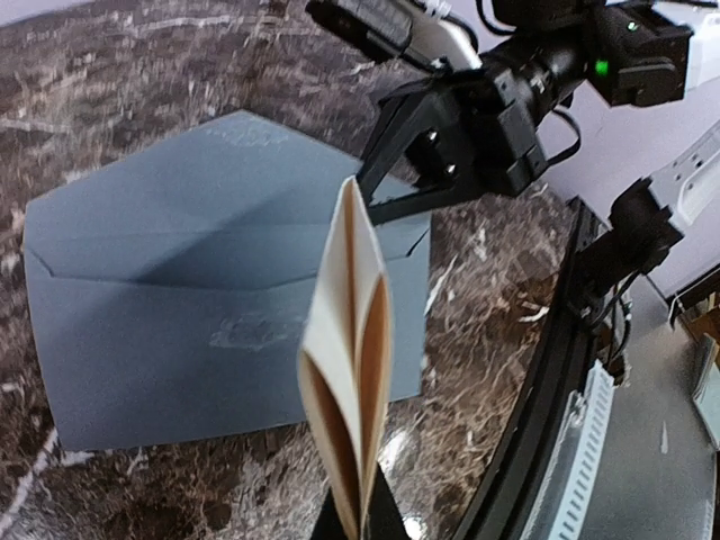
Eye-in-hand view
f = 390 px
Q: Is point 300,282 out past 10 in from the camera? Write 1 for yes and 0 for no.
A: 0
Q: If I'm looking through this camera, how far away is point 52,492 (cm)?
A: 13.4 cm
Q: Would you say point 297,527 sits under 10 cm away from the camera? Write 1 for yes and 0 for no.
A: 1
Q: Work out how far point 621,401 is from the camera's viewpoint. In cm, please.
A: 35.1 cm
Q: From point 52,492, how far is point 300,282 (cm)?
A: 17.9 cm
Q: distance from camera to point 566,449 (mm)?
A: 282 mm
